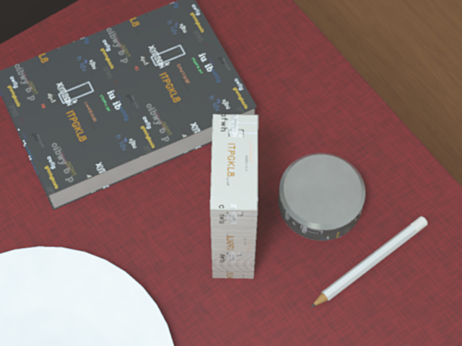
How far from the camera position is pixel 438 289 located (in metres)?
1.048

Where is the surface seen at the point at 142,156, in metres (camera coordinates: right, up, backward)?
(-0.089, 0.017, -1.075)

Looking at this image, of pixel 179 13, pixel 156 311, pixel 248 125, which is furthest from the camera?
pixel 179 13

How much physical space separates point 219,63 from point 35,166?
0.219 m

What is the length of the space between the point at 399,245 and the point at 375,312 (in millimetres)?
73

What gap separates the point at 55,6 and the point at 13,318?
570 millimetres

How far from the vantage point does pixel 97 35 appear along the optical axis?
44.83 inches

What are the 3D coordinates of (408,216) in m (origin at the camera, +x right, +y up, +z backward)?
(0.180, -0.044, -1.083)

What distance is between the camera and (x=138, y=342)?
3.314 feet

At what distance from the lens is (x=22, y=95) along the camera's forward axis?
1.105 m

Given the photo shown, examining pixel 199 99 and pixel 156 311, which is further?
pixel 199 99

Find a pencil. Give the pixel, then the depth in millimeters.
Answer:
(371, 261), 1050 millimeters

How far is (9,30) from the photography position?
1.443 meters

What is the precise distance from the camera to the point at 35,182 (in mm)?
1099

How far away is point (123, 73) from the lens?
3.666 ft

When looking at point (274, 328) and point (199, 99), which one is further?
point (199, 99)

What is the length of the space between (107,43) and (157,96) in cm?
8.5

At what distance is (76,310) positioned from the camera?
1032 millimetres
